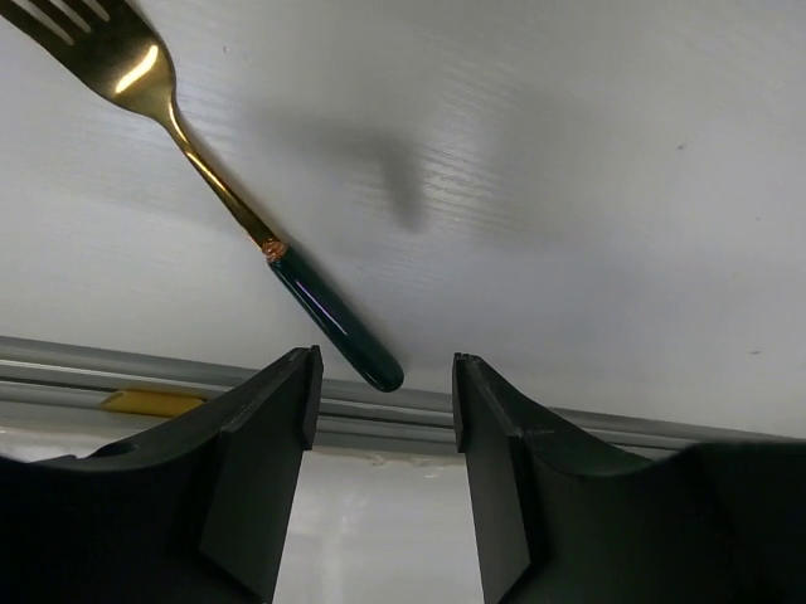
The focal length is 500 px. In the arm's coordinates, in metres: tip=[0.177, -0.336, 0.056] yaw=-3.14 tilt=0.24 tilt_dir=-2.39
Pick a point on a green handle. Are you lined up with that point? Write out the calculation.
Green handle: pixel (373, 361)
Spot straight below the gripper: (365, 273)
Gap right in the image ≈ 0.000 m
Gap up in the image ≈ -0.040 m
Image right, in the arm's axes = (cos(yaw), sin(yaw)) = (cos(-3.14), sin(-3.14)) = (-1.000, -0.002)
Image up, in the arm's axes = (-sin(yaw), cos(yaw)) = (0.002, -1.000)
Move = gap right · image right + gap up · image up = 0.000 · (-1.000, -0.002) + (-0.040) · (0.002, -1.000) = (0.000, 0.040) m
Goal = tip + move = (0.177, -0.336) + (0.000, 0.040) = (0.177, -0.296) m
Length of the move = √(0.000² + 0.040²) = 0.040 m
Lined up (within 0.02 m)? 0.040 ≥ 0.02, so no
